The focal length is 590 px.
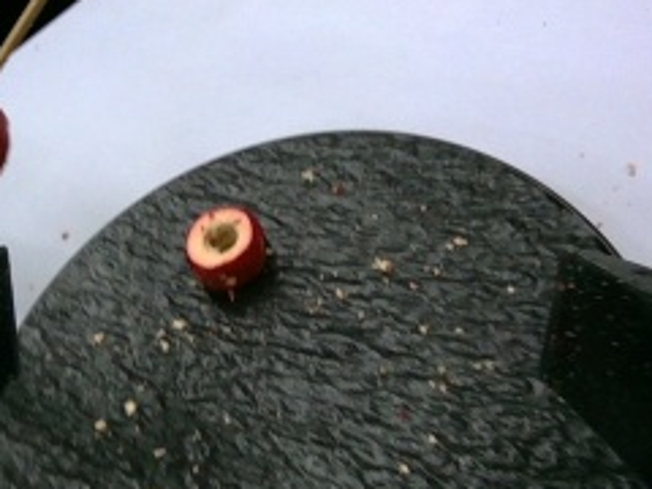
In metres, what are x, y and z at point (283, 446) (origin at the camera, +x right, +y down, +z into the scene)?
(-0.013, 0.060, 0.177)

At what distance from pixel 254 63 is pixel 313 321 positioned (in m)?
0.195

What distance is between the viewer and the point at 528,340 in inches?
6.91

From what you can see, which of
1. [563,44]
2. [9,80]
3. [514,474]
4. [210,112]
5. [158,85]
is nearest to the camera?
[514,474]

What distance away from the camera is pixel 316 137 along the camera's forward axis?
0.801 ft

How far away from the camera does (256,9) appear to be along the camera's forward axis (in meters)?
0.386

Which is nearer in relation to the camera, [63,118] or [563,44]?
[563,44]

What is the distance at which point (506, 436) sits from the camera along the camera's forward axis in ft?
0.531

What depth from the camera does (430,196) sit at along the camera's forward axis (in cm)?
21.5

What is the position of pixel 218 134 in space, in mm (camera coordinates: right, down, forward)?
(-57, -58, 304)

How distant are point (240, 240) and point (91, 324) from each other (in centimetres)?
6.9

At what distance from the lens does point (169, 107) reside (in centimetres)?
33.6

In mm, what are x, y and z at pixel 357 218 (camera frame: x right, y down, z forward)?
(10, -10, 222)

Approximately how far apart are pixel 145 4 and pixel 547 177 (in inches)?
14.20

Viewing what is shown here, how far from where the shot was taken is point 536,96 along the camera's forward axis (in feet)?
0.851

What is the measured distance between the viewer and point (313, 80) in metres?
0.312

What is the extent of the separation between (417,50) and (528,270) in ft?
0.515

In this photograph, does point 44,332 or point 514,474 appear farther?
point 44,332

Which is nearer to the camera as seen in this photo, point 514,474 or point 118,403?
point 514,474

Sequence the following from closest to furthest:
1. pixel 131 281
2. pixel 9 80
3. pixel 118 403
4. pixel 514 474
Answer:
1. pixel 514 474
2. pixel 118 403
3. pixel 131 281
4. pixel 9 80

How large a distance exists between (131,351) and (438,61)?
0.196 m

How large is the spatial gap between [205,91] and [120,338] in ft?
0.574

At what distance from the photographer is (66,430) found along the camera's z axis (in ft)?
0.630
